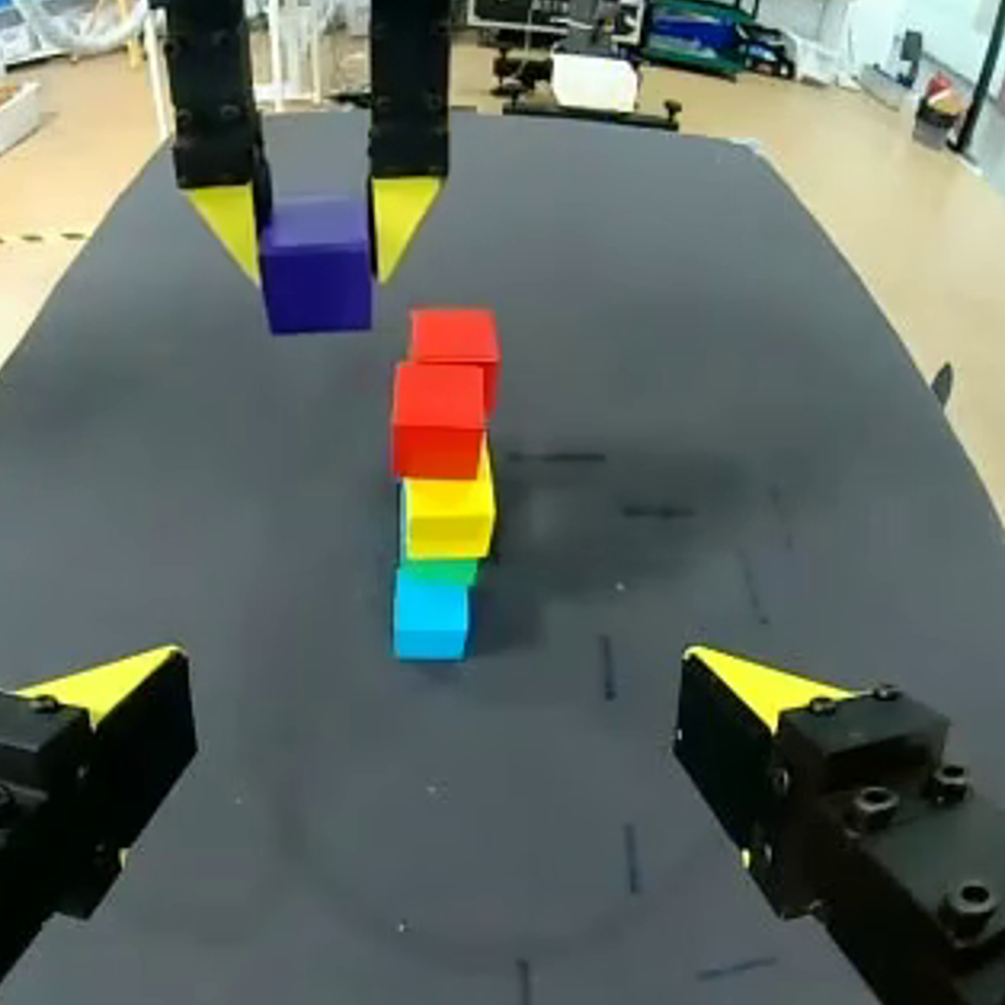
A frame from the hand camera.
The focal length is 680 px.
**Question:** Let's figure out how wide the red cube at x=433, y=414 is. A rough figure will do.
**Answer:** That'd be about 3 cm.

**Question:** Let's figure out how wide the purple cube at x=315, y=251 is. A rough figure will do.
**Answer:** That'd be about 3 cm.

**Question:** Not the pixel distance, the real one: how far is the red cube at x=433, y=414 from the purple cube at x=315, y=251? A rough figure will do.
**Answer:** Straight line: 7 cm.

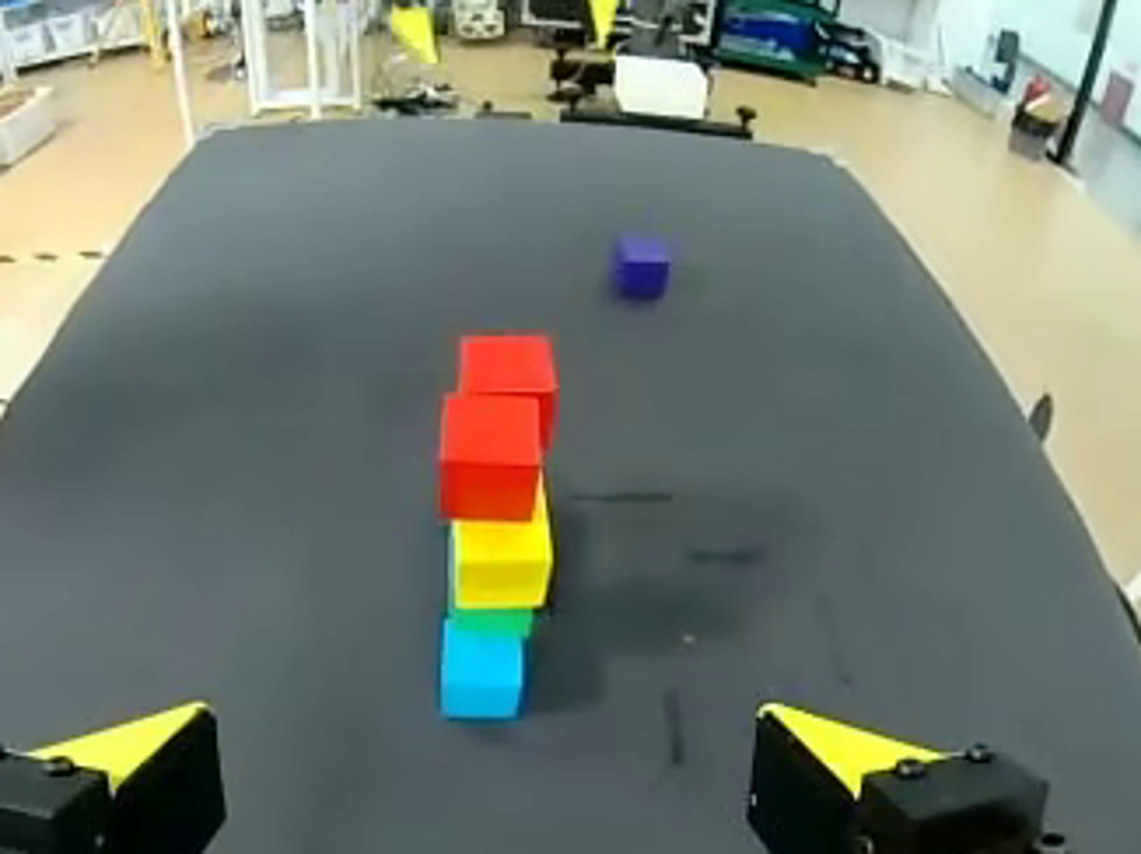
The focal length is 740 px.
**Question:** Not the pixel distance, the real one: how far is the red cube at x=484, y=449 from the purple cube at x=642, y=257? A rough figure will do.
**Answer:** Straight line: 30 cm.

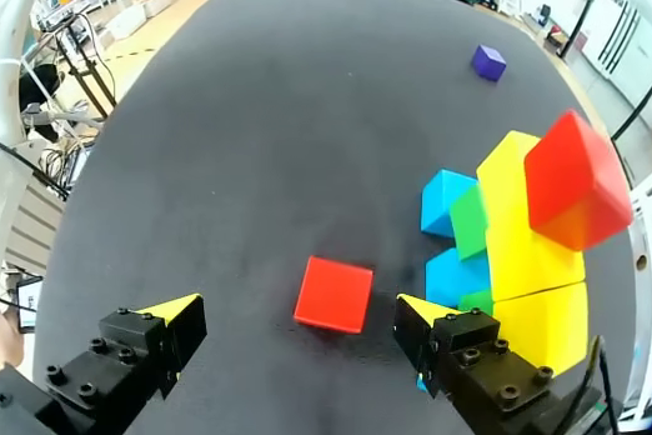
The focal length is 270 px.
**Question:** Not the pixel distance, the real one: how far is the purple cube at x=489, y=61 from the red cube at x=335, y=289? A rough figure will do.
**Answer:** Straight line: 29 cm.

